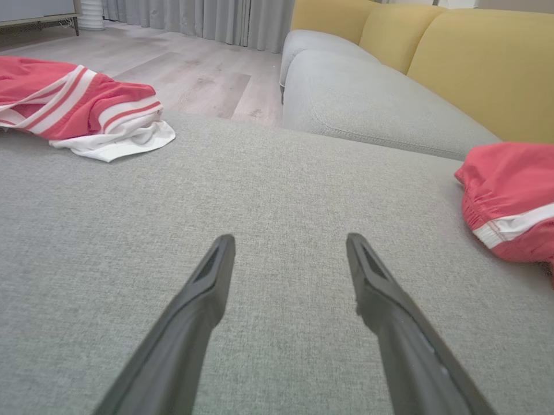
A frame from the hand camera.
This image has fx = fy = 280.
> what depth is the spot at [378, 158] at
roughly 14.5 in
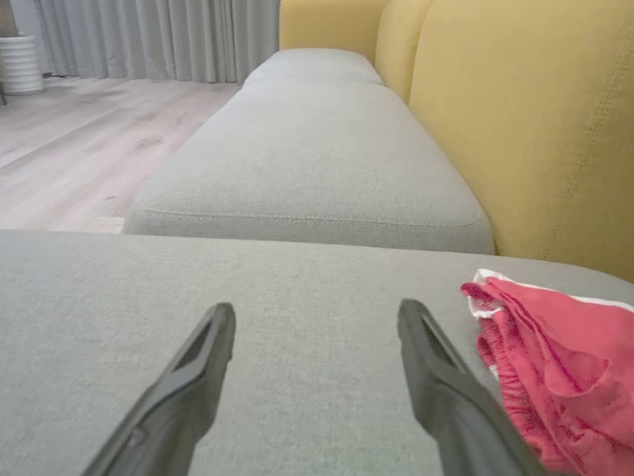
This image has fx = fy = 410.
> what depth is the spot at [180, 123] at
roughly 91.7 in
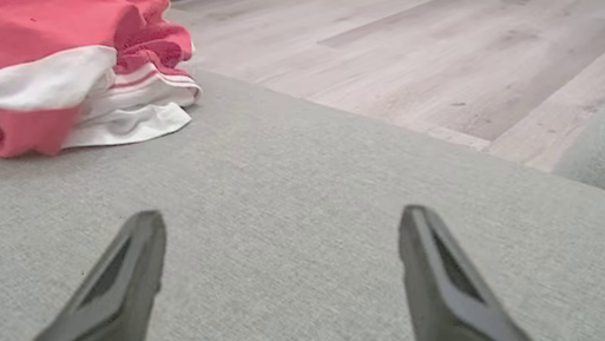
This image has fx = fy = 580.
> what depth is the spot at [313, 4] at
roughly 91.5 in
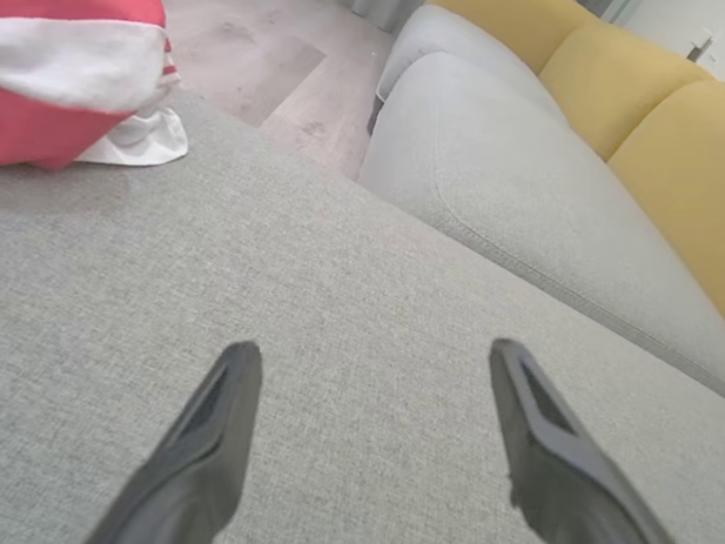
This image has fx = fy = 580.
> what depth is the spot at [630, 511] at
roughly 2.6 in
